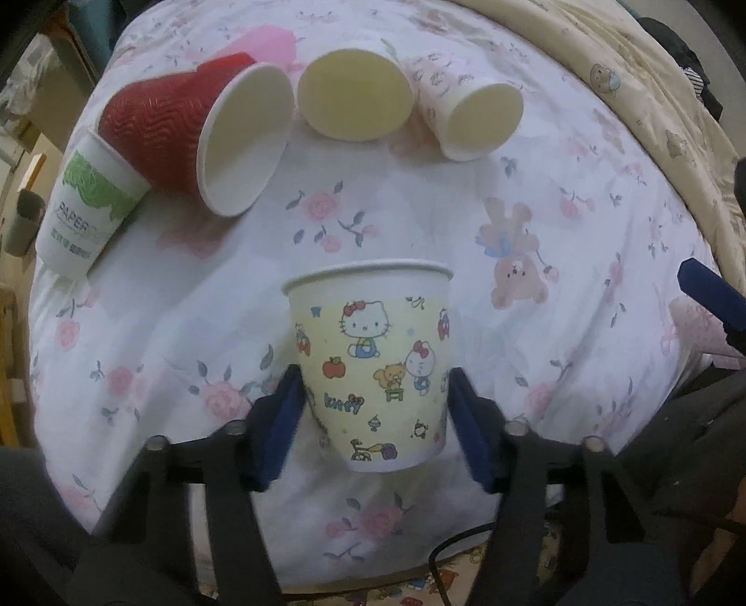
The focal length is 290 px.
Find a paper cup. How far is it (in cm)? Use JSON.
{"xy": [371, 329], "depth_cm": 8.8}
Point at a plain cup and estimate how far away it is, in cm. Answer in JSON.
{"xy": [355, 93], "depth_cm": 13.9}
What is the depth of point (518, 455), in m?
0.063
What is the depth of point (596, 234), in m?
0.181
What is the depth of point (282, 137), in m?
0.158
